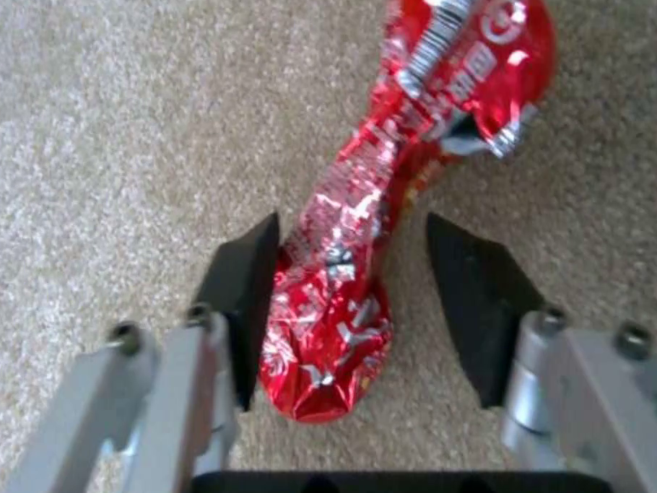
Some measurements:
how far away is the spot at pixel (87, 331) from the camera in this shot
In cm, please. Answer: 17.8 cm
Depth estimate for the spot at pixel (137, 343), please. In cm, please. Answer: 7.8 cm
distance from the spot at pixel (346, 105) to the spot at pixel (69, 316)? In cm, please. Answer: 16.6 cm
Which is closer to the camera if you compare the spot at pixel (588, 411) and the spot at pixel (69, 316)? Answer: the spot at pixel (588, 411)
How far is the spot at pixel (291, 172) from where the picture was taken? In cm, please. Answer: 16.0 cm
